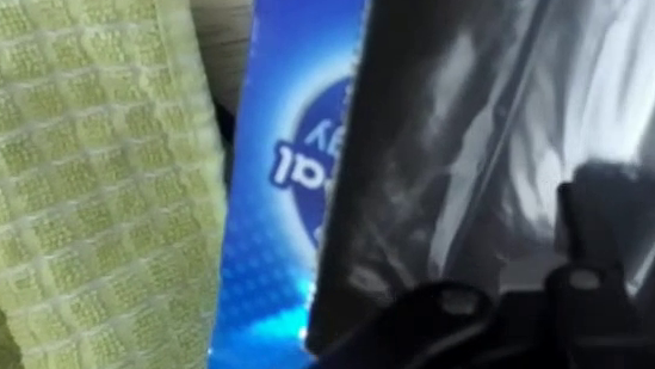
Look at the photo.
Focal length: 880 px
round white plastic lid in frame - Nope.
viewer distance to point column 196, row 67 - 0.21 m.
